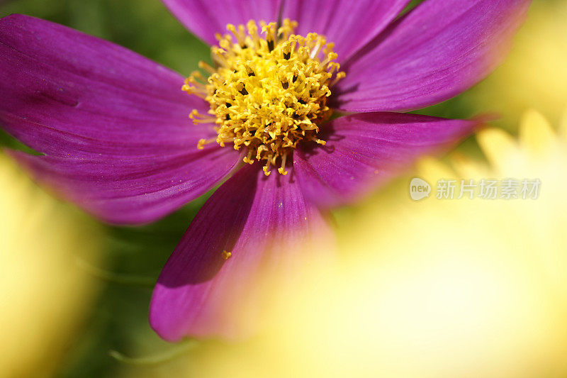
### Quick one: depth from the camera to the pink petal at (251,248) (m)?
About 0.078 meters.

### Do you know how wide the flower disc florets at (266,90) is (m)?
0.015 meters

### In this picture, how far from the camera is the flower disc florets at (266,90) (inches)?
I'd estimate 3.4 inches.

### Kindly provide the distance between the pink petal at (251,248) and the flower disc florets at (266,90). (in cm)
My estimate is 1.7 centimeters.

